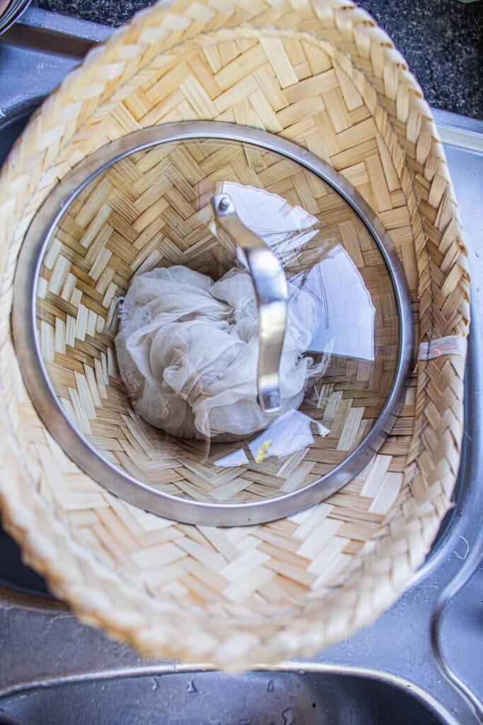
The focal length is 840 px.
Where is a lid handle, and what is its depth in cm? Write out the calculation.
Position in the image: (266, 299)
Edges: (229, 195), (278, 410)
Apparent span = √((278 − 229)² + (410 − 195)²) = 221 px
Actual span ≈ 11.0 cm
Depth = focal length × actual span ÷ apparent span = 840 × 11.0 ÷ 221 = 41.8 cm
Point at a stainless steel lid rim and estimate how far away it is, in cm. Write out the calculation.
Position in the image: (53, 402)
Edges: (79, 164), (307, 504)
Apparent span = √((307 − 79)² + (504 − 164)²) = 409 px
Actual span ≈ 23.0 cm
Depth = focal length × actual span ÷ apparent span = 840 × 23.0 ÷ 409 = 47.2 cm
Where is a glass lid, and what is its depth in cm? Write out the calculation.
Position in the image: (213, 322)
Edges: (100, 151), (327, 493)
Apparent span = √((327 − 100)² + (493 − 151)²) = 410 px
Actual span ≈ 25.4 cm
Depth = focal length × actual span ÷ apparent span = 840 × 25.4 ÷ 410 = 52.0 cm
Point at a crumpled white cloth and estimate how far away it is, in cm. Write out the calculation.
Position in the image: (206, 352)
Edges: (117, 335), (316, 374)
Apparent span = √((316 − 117)² + (374 − 335)²) = 203 px
Actual span ≈ 13.0 cm
Depth = focal length × actual span ÷ apparent span = 840 × 13.0 ÷ 203 = 53.8 cm
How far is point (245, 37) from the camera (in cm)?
47.0
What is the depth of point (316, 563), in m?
0.45
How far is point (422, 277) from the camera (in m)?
0.50
